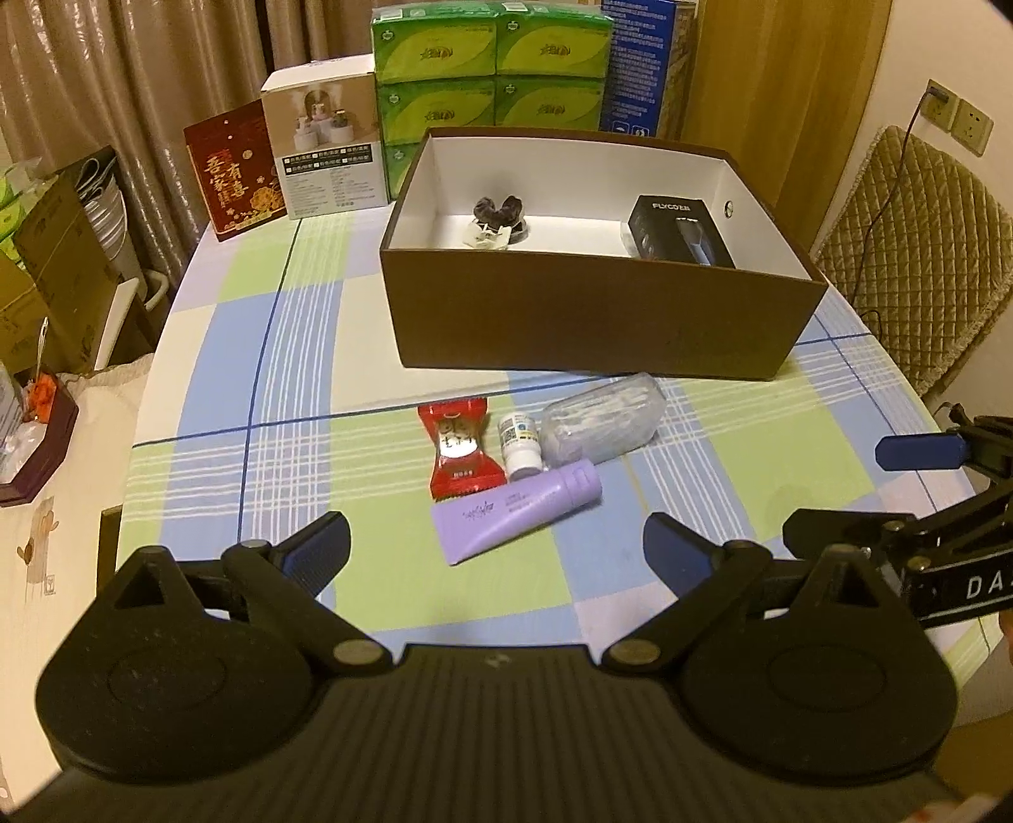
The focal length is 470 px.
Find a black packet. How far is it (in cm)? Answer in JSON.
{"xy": [677, 230], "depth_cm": 41.5}
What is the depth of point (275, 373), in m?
0.39
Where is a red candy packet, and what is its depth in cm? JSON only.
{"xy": [462, 470], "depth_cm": 32.3}
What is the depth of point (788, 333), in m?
0.34
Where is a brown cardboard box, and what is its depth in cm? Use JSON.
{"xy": [568, 301], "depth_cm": 32.8}
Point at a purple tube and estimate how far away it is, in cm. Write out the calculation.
Position in the image: (473, 524)
Endpoints: (439, 536), (600, 482)
Size in the image = √((600 − 439)² + (536 − 482)²) = 170 px
True size ≈ 11.2 cm
Depth = focal length × true size / size in the image = 470 × 11.2 / 170 = 31.0 cm
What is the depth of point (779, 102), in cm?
63.4
